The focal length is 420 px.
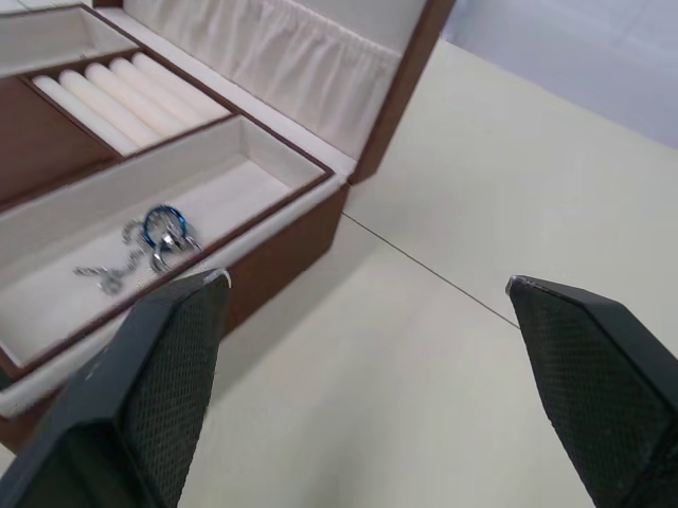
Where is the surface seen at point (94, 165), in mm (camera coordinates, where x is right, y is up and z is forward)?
(-110, 39, 184)

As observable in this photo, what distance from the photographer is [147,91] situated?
0.786 ft

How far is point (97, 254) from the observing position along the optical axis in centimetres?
18.3

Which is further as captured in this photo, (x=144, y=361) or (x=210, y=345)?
(x=210, y=345)

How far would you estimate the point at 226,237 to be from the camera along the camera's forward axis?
169mm

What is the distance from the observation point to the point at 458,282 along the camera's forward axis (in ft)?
0.85

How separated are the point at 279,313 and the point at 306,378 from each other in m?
0.04

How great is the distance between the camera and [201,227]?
0.20 meters

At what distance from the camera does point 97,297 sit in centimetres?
17.0

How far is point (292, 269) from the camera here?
8.72 inches

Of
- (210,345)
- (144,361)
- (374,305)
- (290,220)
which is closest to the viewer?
(144,361)

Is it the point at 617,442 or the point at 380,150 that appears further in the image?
the point at 380,150

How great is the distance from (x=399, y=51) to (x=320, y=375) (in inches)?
6.27

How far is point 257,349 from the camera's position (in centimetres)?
20.0

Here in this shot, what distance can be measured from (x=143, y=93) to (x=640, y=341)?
0.26 metres

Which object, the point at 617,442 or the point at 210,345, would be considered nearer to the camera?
the point at 617,442

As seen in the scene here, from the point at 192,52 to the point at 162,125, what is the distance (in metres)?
0.07

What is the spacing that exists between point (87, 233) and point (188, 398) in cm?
14.6

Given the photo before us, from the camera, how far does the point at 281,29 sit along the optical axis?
0.23 meters

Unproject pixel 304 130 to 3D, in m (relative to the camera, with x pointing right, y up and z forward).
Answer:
(-0.020, 0.069, 0.235)

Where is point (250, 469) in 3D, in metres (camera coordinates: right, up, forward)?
(-0.035, -0.087, 0.165)

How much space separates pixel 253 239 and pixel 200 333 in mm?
95

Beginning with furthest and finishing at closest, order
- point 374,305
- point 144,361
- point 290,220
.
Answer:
1. point 374,305
2. point 290,220
3. point 144,361
